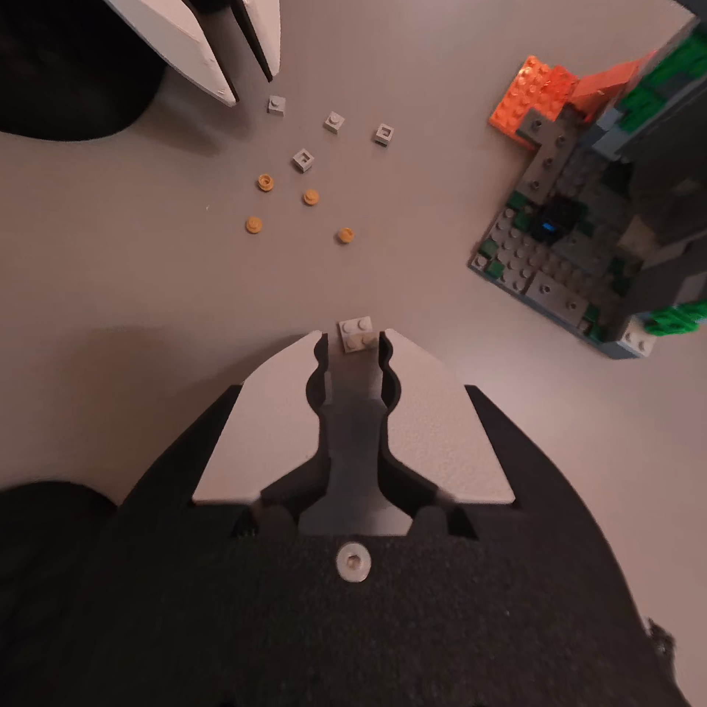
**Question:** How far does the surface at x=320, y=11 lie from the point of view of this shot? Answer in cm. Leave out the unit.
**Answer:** 16.8

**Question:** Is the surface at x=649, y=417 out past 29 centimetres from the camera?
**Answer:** no

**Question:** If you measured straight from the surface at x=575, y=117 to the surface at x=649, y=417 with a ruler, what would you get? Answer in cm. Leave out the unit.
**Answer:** 17.4

